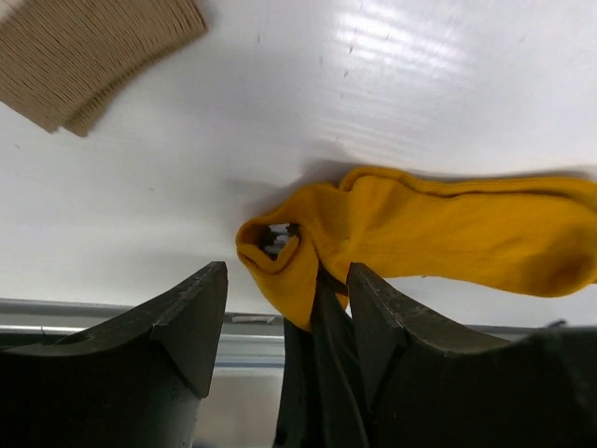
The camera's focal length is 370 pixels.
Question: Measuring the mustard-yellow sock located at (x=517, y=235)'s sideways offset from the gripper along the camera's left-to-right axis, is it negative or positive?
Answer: Positive

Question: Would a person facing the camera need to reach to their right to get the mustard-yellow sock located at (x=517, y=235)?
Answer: No

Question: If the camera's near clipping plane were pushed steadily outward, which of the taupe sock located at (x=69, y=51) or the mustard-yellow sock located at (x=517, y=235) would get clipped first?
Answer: The taupe sock

